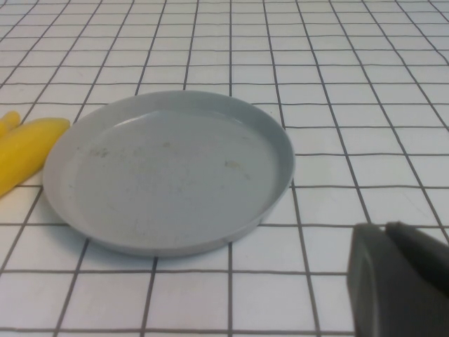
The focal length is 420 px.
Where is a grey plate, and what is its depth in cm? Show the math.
Position in the image: (168, 176)
Endpoints: (43, 173), (292, 173)
Size in pixels = 292 − 43 = 249 px
Actual size ≈ 19.2 cm
Distance = focal length × actual size ÷ size in pixels = 420 × 19.2 ÷ 249 = 32.4 cm
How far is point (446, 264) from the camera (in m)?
0.08
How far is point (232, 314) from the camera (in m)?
0.26
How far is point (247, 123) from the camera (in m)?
0.40
